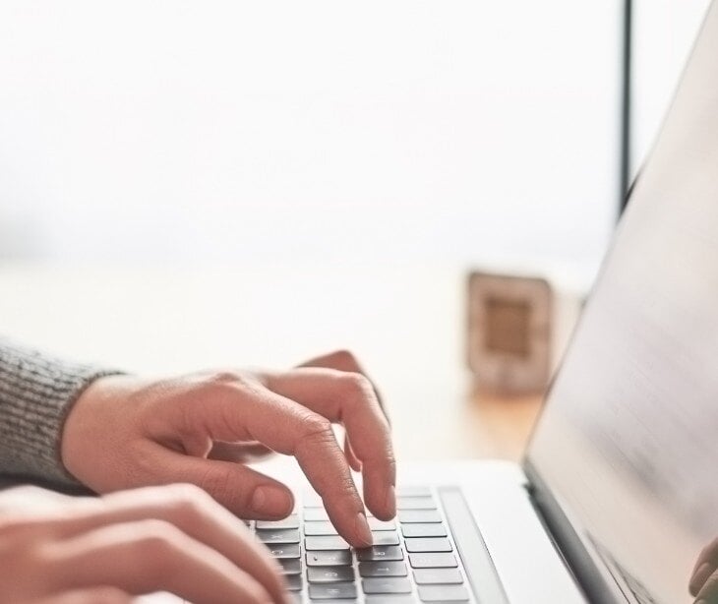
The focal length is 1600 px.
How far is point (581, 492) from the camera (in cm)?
58.4
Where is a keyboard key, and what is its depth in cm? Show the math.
Pixel: (383, 569)
Opposite edges: (359, 569), (405, 569)
Size in pixels = 405 - 359 = 46 px
Real size: about 1.5 cm
Depth = focal length * real size / size in pixels = 1600 * 1.5 / 46 = 52.2 cm
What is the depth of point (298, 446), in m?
0.55
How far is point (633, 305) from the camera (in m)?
0.59
